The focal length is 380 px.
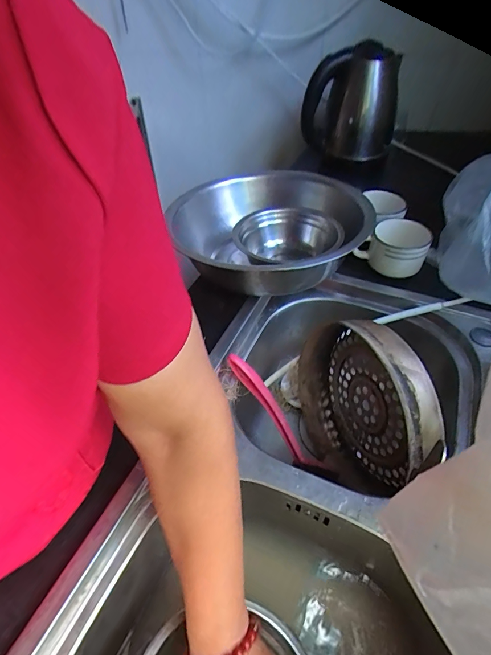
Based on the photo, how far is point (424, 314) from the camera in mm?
528

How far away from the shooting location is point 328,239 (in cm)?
57.4

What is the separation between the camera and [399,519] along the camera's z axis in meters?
0.076

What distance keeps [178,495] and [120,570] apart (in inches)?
5.25

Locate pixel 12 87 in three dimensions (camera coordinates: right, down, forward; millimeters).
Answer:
(-74, -76, 120)

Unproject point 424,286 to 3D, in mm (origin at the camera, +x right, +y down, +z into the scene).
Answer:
(264, -61, 558)

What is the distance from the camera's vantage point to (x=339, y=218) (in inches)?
22.55

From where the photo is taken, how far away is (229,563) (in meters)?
0.296

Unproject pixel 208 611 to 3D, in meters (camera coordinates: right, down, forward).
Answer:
(-0.028, 0.217, 0.289)

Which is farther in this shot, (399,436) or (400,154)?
(400,154)

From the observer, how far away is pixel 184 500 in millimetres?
276

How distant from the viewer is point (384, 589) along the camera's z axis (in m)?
0.399

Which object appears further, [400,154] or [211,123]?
[211,123]

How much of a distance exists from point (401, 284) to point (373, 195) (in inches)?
6.93

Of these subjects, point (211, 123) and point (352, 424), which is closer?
point (352, 424)

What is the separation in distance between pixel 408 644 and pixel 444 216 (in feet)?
1.781

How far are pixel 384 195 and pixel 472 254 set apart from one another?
19.2 cm

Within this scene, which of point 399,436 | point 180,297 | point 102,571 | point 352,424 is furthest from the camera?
point 352,424

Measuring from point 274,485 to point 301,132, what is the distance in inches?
28.73

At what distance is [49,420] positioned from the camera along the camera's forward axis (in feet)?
0.641

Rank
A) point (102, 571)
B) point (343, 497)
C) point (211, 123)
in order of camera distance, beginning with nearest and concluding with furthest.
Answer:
point (102, 571) → point (343, 497) → point (211, 123)

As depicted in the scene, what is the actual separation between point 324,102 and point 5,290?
0.888m

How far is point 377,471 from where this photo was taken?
0.492m
